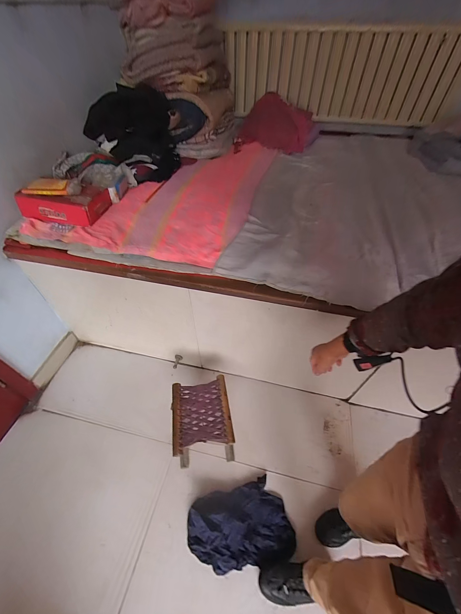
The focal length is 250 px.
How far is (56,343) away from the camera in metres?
1.42

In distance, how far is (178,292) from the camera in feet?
3.36

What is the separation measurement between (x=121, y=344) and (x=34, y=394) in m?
0.48

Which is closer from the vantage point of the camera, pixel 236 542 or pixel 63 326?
pixel 236 542

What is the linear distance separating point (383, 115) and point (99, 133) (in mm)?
2005

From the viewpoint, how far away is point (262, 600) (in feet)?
2.79

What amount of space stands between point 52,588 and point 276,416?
1.04 metres

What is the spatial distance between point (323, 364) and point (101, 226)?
1024 mm

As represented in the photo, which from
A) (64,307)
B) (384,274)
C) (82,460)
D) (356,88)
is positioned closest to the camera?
(384,274)

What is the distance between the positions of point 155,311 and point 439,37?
2470 millimetres

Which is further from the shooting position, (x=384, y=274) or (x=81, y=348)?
(x=81, y=348)

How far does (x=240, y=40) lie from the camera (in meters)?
1.97

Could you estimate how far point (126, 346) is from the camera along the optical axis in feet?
4.83

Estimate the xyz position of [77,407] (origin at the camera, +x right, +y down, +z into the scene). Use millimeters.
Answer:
(-777, 511, 1292)

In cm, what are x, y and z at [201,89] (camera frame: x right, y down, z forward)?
(-17.8, -135.4, 158.4)

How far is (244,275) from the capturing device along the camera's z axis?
0.91 m

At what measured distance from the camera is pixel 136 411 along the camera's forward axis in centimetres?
129.8

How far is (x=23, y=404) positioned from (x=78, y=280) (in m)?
0.74

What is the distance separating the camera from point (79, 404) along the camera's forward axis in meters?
1.30

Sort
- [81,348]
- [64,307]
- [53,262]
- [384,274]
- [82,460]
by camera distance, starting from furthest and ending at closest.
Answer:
[81,348], [64,307], [82,460], [53,262], [384,274]

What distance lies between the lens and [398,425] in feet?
4.05

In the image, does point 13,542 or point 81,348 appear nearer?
point 13,542

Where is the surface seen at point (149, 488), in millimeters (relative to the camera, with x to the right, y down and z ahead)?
(-342, 773, 1082)
